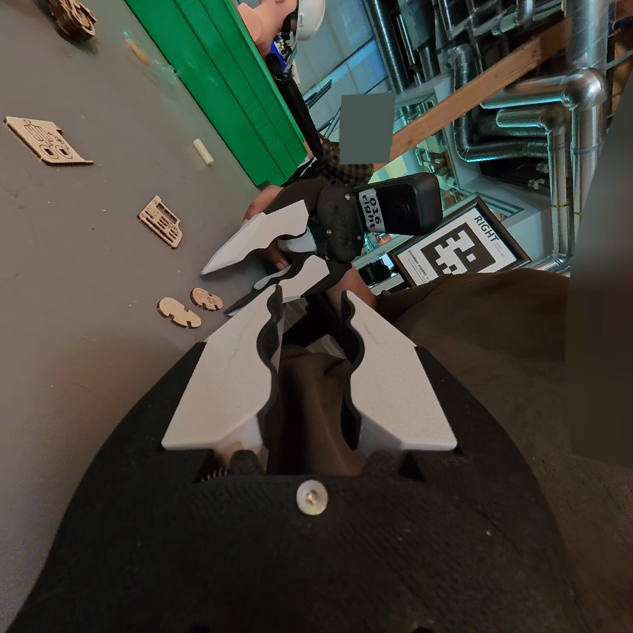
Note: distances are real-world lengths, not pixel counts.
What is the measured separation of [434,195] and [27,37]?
0.906 ft

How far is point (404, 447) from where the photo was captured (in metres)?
0.063

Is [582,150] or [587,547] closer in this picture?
[587,547]

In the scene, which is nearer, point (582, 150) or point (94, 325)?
point (94, 325)

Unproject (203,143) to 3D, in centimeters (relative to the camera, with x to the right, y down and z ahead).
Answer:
(-14.1, -21.6, 33.2)

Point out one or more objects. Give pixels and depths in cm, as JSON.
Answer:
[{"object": "green bin", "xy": [219, 75], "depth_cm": 35.7}, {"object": "white peg", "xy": [203, 151], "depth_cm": 30.2}]

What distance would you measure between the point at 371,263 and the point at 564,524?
173.04 inches

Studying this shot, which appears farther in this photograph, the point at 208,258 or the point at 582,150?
the point at 582,150

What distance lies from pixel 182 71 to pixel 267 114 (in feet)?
0.389

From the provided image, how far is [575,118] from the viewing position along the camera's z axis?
6.105 feet

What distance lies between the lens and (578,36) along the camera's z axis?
1793 millimetres

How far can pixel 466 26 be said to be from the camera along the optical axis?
2.934 m

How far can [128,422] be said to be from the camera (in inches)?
2.66

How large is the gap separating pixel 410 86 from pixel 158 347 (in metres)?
6.475

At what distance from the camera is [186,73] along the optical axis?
1.175 feet

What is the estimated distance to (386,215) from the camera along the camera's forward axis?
0.764ft

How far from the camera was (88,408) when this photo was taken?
0.103 meters

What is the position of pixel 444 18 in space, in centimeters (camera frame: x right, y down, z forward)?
(151.4, -353.4, 314.7)
